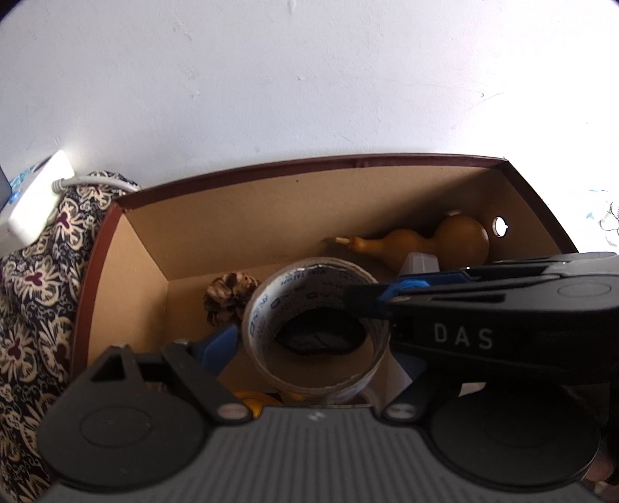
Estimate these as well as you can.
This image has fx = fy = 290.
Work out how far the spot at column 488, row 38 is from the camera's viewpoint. About 15.6 centimeters
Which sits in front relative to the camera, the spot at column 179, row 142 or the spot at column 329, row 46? The spot at column 329, row 46
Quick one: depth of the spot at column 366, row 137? About 22.6 centimeters
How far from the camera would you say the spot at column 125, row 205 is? About 16.8 centimeters
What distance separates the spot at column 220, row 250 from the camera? About 22.6 centimeters
